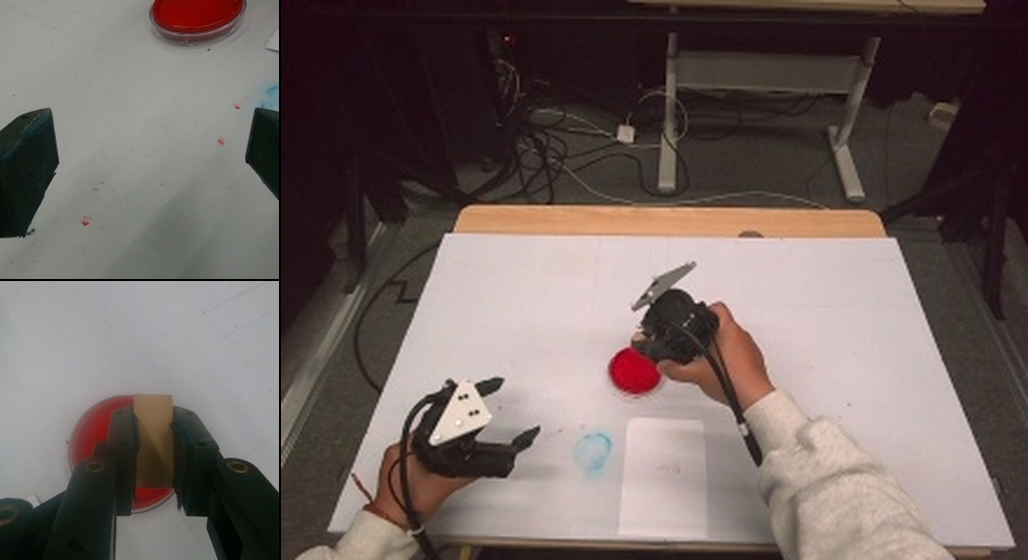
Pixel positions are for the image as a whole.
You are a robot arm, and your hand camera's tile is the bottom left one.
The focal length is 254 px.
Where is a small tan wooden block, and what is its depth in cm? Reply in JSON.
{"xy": [152, 406], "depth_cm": 9.6}
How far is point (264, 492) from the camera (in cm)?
6.2
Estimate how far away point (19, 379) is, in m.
0.197
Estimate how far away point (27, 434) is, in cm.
18.3
